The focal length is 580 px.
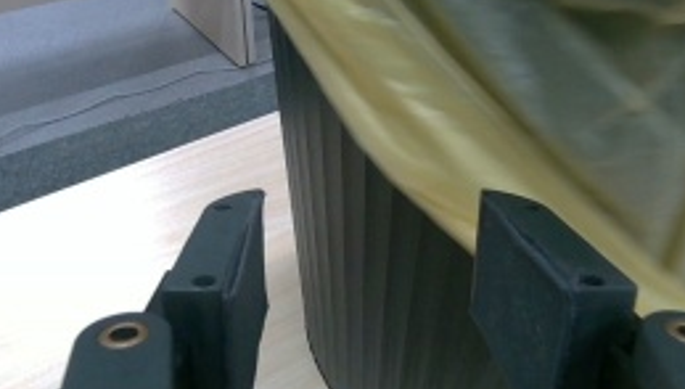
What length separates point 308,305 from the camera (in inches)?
10.61

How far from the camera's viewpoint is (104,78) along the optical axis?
1.73 meters

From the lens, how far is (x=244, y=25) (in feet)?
5.65

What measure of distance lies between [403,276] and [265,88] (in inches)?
61.90

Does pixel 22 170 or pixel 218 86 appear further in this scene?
pixel 218 86

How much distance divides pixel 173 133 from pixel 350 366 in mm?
1373

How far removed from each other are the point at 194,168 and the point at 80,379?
1.166 ft

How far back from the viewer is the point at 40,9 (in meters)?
2.09

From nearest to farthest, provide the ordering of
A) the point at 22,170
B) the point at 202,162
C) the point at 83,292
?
1. the point at 83,292
2. the point at 202,162
3. the point at 22,170

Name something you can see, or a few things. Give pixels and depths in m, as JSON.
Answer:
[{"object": "bin", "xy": [390, 329], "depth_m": 0.203}]

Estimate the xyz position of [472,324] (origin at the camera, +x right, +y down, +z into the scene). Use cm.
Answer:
(4.0, 4.0, 17.7)

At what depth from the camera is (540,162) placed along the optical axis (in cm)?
14.4

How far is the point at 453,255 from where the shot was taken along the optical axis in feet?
0.54

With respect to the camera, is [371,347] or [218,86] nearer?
[371,347]

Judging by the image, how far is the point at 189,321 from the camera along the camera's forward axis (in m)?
0.08

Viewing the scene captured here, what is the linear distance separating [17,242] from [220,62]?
5.094 feet

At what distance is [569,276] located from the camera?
0.243 ft

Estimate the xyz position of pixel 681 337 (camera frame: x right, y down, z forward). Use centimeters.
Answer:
(3.9, 1.6, 6.7)
